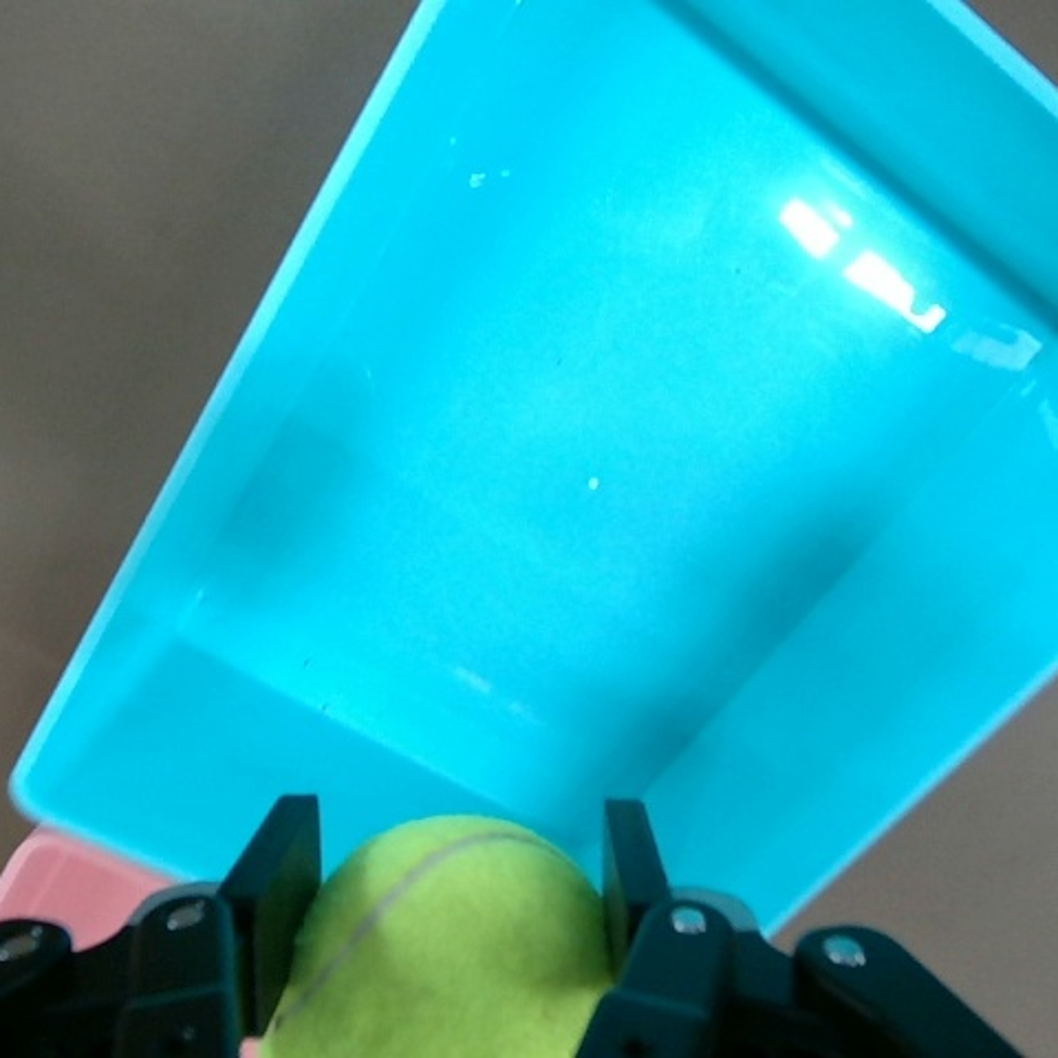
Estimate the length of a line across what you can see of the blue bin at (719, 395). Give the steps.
Physical size: about 24.0 cm
Edge pixels: (270, 291), (1030, 694)
Apparent size = sqrt((1030 - 270)^2 + (694 - 291)^2) = 860 px
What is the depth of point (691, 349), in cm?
31.2
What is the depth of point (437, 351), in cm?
31.1
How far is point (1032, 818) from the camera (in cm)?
40.6
